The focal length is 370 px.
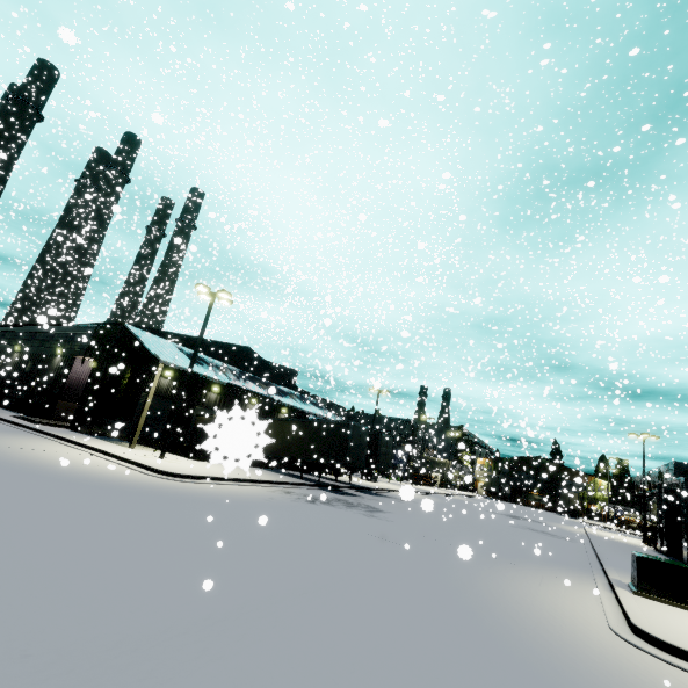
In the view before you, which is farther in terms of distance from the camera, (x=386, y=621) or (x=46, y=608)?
(x=386, y=621)

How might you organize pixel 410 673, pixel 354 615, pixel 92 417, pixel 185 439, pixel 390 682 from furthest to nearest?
pixel 185 439, pixel 92 417, pixel 354 615, pixel 410 673, pixel 390 682

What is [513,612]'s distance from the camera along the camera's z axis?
306 inches

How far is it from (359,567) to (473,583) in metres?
3.19

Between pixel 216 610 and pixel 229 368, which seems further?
pixel 229 368

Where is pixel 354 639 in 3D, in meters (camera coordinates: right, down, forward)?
(0.15, 4.19, 5.14)

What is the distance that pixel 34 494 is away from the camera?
9.07m

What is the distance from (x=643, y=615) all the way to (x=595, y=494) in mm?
77853

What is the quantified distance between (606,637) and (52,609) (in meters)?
9.73

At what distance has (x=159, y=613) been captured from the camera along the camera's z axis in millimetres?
4800

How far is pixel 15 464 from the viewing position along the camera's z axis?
12.1m

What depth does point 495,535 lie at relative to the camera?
19440 mm

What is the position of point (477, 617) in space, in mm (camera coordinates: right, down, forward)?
(2556, 5272, 6978)

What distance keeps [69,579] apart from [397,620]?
16.5 feet

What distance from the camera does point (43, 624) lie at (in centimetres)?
405

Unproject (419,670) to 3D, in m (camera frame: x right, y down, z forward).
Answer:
(0.98, 4.25, 4.71)

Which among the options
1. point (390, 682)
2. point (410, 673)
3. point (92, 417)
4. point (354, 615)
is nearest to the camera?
point (390, 682)

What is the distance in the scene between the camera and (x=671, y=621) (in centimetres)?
860

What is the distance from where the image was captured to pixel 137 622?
448cm

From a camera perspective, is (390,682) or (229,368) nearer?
(390,682)

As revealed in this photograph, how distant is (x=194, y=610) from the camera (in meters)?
5.04

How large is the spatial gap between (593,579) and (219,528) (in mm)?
13195

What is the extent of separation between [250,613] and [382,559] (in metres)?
5.39
